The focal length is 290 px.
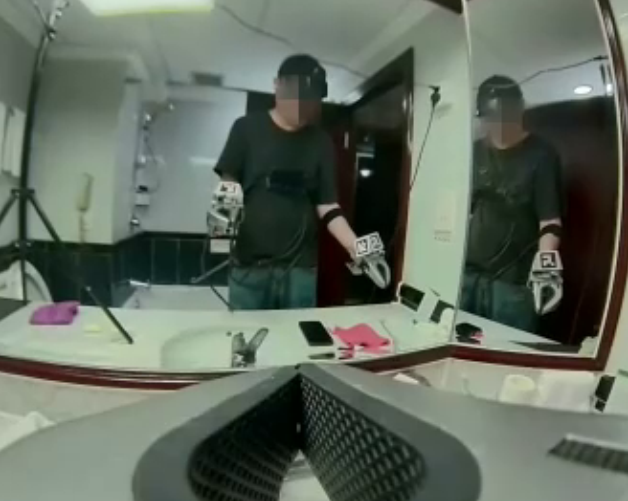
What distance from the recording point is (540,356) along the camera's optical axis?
1.788 ft

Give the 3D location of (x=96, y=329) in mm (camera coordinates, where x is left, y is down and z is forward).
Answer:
(657, 260, 744)

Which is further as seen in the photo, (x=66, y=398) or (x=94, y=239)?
(x=94, y=239)

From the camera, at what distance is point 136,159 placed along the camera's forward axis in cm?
192.9

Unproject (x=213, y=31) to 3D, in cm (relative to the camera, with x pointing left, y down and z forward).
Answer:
(55.4, -122.3, 128.8)

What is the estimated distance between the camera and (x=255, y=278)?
3.756ft

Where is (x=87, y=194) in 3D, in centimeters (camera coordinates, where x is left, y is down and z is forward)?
(140.1, -32.2, 146.5)

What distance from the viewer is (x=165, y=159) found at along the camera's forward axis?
2130 millimetres

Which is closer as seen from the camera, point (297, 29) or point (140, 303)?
point (297, 29)

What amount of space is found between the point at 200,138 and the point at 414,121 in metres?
1.782

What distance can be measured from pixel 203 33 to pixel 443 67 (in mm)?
1299

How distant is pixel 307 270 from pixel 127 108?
1.595 meters

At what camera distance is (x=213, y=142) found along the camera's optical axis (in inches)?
88.16

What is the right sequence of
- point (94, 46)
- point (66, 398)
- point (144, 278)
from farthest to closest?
point (144, 278), point (94, 46), point (66, 398)

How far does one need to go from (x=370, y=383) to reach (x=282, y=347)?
0.785 m

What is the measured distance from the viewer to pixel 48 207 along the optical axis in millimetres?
1376

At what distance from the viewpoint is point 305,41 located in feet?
4.580

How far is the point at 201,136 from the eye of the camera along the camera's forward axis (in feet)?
7.186

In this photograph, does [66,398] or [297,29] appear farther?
[297,29]

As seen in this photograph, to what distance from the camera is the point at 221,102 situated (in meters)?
2.165

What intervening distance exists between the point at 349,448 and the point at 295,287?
112.3cm

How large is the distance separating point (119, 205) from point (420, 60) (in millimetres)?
1953

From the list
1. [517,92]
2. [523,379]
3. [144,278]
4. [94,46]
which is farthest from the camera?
[144,278]
